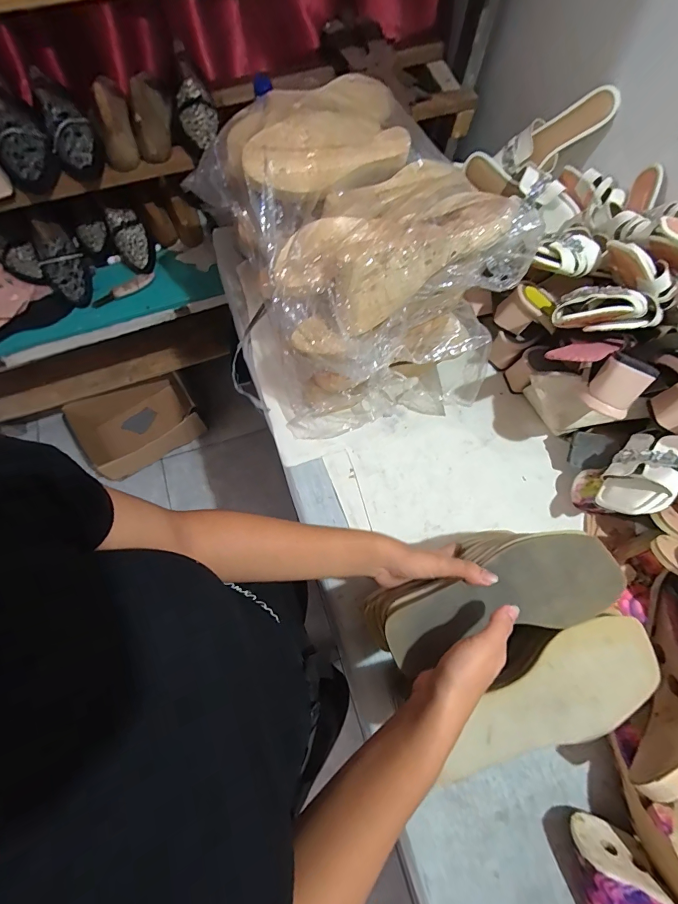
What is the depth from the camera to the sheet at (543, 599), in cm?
37.4
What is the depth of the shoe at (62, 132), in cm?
69.1
